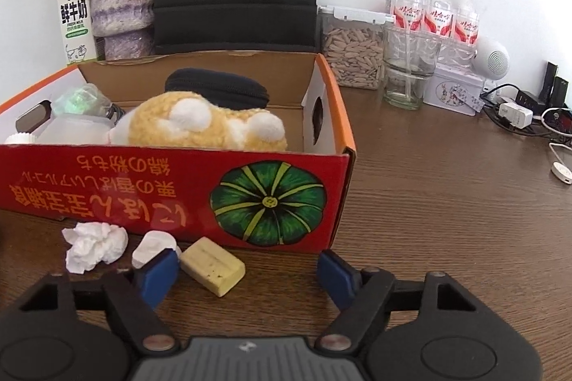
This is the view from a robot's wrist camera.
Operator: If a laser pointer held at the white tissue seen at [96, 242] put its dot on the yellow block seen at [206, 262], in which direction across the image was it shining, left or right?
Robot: Right.
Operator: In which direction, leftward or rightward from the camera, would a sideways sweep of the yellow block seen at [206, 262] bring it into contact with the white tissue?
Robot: Leftward.
